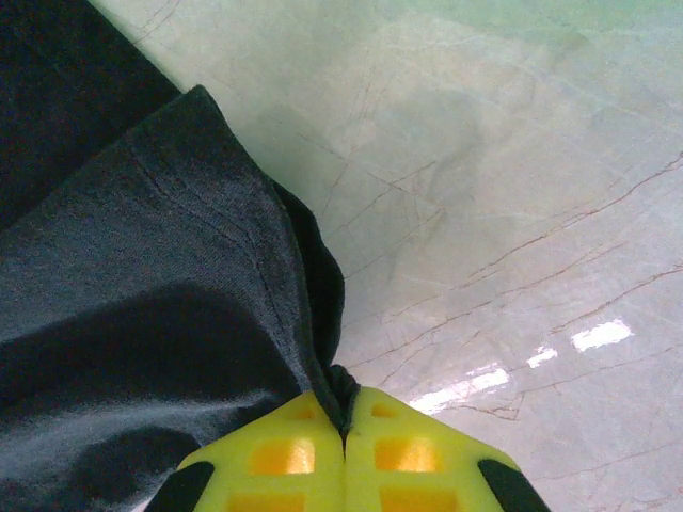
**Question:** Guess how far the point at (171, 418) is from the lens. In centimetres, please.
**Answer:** 14.7 centimetres

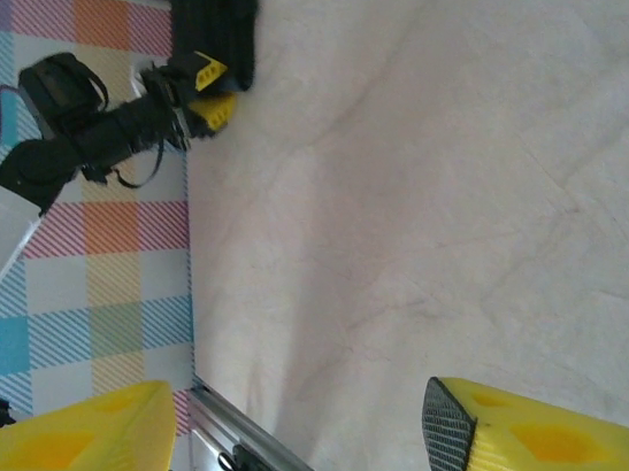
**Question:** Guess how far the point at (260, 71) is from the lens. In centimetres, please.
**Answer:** 53.7 centimetres

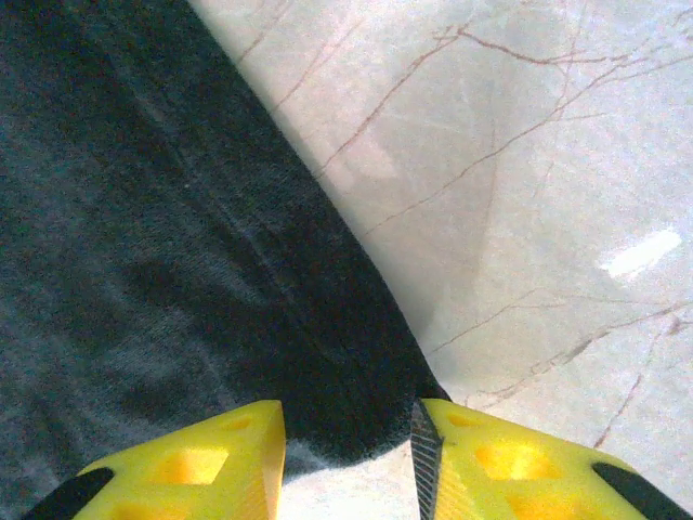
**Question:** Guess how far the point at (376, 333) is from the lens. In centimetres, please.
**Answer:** 9.8 centimetres

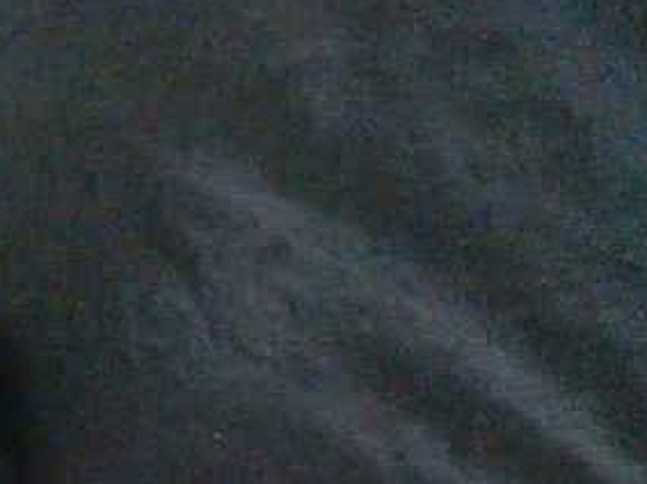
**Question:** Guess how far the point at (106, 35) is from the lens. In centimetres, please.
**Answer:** 30.2 centimetres

